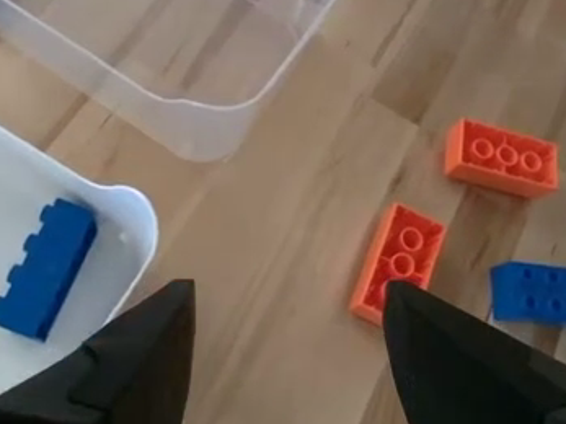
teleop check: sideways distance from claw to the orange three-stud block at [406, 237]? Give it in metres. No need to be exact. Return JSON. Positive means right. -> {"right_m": 0.08}
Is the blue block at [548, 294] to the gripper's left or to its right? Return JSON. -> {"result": "right"}
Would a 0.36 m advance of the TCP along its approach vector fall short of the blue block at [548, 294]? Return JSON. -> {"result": false}
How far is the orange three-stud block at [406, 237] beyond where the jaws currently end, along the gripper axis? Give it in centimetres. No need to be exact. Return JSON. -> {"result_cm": 18}
